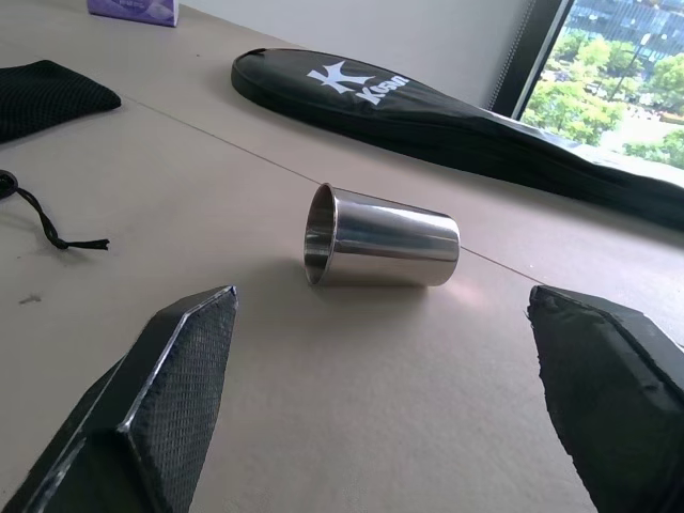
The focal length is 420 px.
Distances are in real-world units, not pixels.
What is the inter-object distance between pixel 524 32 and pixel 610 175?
641 millimetres

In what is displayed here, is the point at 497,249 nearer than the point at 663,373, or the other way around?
the point at 663,373

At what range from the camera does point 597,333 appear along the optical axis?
7.4 centimetres

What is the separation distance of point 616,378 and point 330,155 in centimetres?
35.3

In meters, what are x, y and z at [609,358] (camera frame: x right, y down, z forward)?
(0.046, 0.017, 0.070)

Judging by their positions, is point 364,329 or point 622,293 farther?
point 622,293

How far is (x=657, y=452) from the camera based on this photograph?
59 mm

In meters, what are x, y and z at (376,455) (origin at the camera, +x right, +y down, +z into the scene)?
(0.015, 0.078, 0.165)

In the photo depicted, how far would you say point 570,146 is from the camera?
412 millimetres

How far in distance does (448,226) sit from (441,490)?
14.7 centimetres

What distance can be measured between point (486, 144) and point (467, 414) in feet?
0.998

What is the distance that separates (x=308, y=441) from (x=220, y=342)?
92 mm

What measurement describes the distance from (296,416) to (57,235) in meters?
0.166

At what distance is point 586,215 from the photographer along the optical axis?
39.6 centimetres

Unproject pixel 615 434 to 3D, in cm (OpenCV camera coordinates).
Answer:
(4.5, 2.9, 6.7)

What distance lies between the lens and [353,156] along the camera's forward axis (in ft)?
1.331

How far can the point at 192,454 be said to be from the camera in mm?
73

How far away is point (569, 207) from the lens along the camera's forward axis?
40.3cm

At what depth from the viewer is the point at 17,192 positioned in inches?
9.72

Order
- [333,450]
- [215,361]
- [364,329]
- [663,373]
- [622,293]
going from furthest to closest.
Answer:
[622,293] → [364,329] → [333,450] → [215,361] → [663,373]

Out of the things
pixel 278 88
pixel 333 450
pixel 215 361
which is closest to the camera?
pixel 215 361

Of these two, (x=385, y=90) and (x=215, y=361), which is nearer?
(x=215, y=361)

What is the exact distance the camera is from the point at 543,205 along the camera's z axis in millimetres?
397
